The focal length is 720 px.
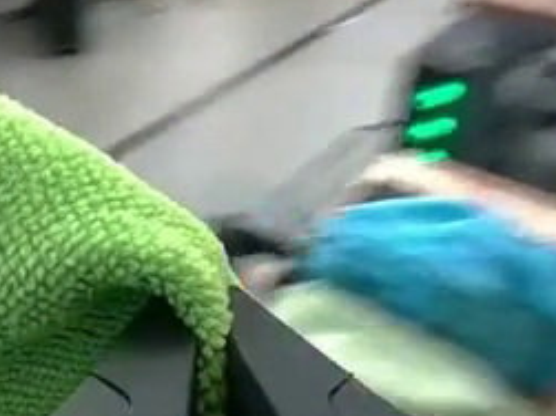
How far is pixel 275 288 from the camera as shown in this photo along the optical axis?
704mm

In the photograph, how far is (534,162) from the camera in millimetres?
2595

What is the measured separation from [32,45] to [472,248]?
3.24 m

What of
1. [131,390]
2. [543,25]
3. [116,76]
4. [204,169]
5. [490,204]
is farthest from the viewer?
[116,76]

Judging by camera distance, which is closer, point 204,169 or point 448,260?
point 448,260

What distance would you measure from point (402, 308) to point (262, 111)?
245.0 cm

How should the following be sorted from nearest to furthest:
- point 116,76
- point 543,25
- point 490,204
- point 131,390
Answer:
point 131,390, point 490,204, point 543,25, point 116,76

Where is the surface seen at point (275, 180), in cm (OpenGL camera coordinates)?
(-1.9, 9.9, -258.5)

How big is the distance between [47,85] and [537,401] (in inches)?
109.64

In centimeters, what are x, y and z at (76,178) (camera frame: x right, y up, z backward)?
(-2.7, 0.4, -9.4)

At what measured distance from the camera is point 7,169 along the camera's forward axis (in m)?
0.09

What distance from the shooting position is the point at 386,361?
601 mm

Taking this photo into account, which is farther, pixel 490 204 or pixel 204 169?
pixel 204 169

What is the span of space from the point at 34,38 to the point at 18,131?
372.1cm

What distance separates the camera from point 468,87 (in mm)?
2076

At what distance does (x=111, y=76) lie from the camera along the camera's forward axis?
10.507 feet

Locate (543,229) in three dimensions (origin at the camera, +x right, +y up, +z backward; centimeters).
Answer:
(28.4, -2.2, -85.6)

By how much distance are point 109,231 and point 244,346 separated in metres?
0.02

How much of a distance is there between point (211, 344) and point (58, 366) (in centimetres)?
2.3

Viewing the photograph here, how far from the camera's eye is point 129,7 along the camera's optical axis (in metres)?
4.00

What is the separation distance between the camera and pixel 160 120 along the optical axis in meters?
2.89

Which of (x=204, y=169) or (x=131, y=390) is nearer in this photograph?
(x=131, y=390)

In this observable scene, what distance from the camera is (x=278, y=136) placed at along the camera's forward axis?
2868 mm
